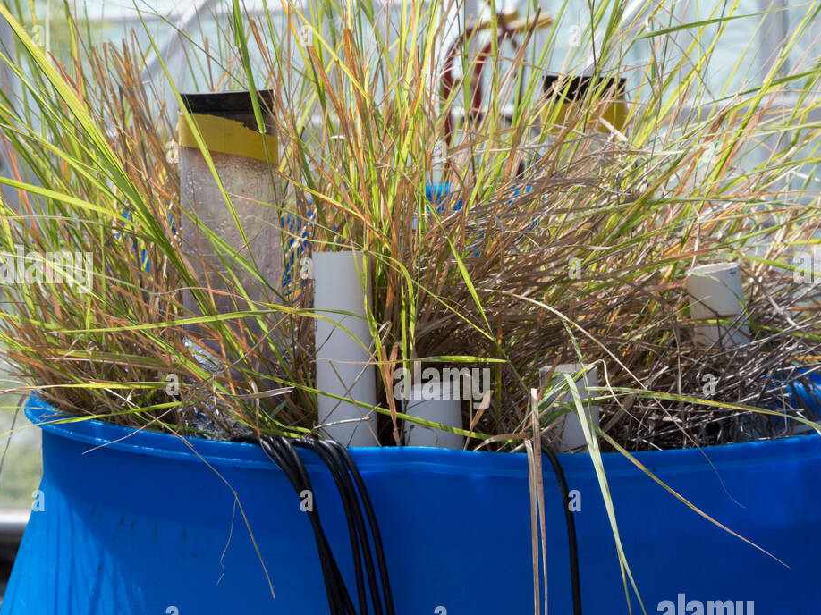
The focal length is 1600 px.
the bundle of black cables near [359, 613] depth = 94.1 cm
measured distance the small white pipe near [343, 348] to the blue barrel rim near [512, 465] = 15.4 cm
the blue barrel rim near [512, 465] observed depth = 92.9 cm
